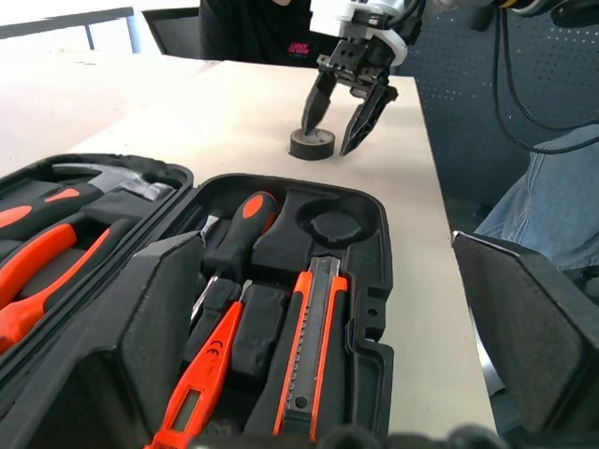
From this vantage point, how far off is the person @ column 263, row 28? -> 89.2 cm
Now find how far the person @ column 263, row 28 is from pixel column 487, row 261. -> 95.0 cm
Could you figure out which of pixel column 487, row 261 and pixel column 290, row 253 is farther away? -> pixel column 290, row 253
From this vantage point, how far off is pixel column 432, row 169? -> 38.7 cm
What depth would a depth sensor at the camera report for pixel column 376, row 369? -> 16.3 cm
How much distance separates the camera from pixel column 504, row 220? -> 93.8 cm
Which of pixel column 445, row 229 and pixel column 517, row 285 is at the front, depth-wise? -> pixel column 517, row 285
